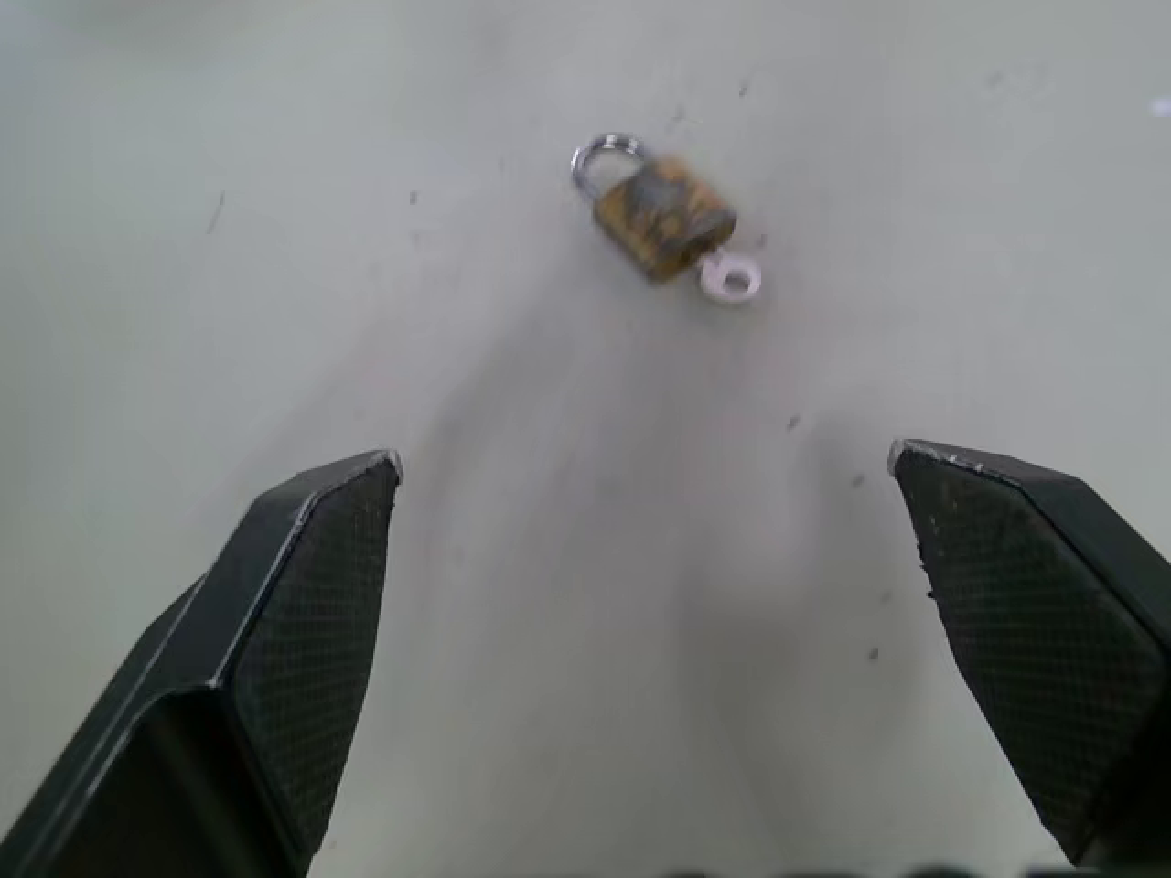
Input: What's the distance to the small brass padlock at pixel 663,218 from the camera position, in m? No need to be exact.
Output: It's 0.15 meters away.
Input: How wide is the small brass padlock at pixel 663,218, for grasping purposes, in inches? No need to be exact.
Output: Something like 1 inch.
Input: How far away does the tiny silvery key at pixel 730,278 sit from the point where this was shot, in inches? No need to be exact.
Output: Roughly 6 inches from the viewpoint.
